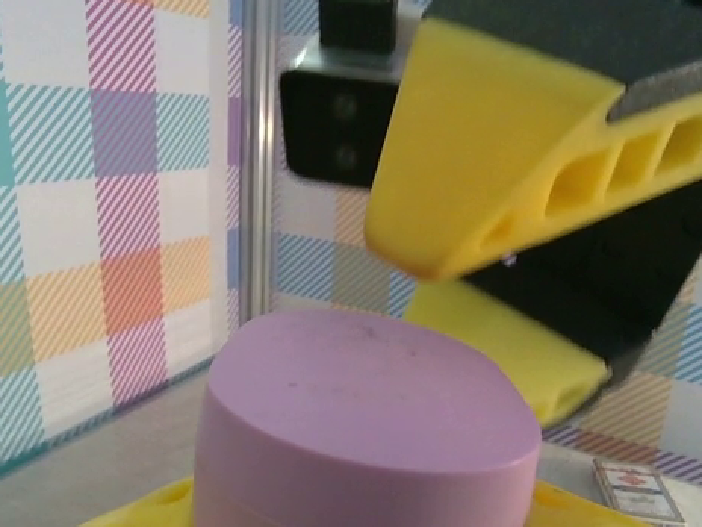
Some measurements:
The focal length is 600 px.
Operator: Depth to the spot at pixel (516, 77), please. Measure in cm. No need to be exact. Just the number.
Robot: 9
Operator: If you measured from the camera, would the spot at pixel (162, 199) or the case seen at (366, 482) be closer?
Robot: case seen at (366, 482)
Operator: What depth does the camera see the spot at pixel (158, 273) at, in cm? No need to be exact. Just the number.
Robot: 72
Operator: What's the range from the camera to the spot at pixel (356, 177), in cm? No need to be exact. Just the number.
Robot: 20
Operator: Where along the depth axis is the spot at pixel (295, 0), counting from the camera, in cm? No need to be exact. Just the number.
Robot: 78
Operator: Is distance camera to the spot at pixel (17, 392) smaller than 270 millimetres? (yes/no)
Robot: No
